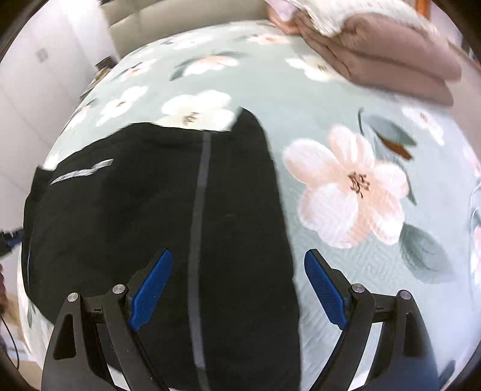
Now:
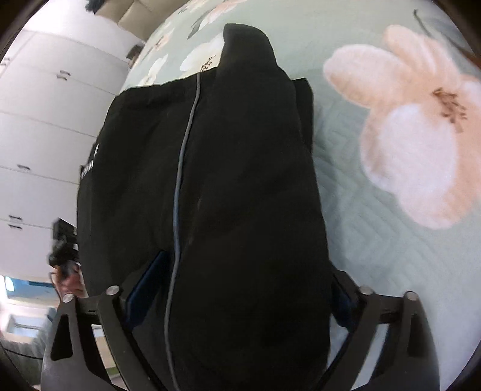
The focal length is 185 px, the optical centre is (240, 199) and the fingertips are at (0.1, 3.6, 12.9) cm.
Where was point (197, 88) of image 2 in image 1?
[205, 145]
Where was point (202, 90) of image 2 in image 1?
[214, 151]
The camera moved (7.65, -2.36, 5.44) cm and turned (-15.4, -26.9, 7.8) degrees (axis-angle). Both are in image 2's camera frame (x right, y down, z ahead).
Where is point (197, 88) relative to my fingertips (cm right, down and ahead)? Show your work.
Match in image 1: (205, 145)
Lens distortion: noticeable, but triangulation still works here
Corrected for the turn = (205, 145) rotated by (15.4, 26.9, -7.8) degrees = (283, 83)
Disparity in x = 283 - 197 = 86 px
Pixels from centre = 283 - 240 = 43 px
Depth = (focal length * move right - pixels from centre * move ahead) / disparity = (185 * 7.65 - 43 * 5.44) / 86 = (1415.25 - 233.92) / 86 = 1181.33 / 86 = 13.7 cm
Right of the camera: about -3.7 cm
Down from the camera: about -9.6 cm
Offset = (right, down, depth) - fingertips = (-3.7, -9.6, 13.7) - (0.1, 3.6, 12.9) = (-3.8, -13.2, 0.8) cm
Between the fingers? no
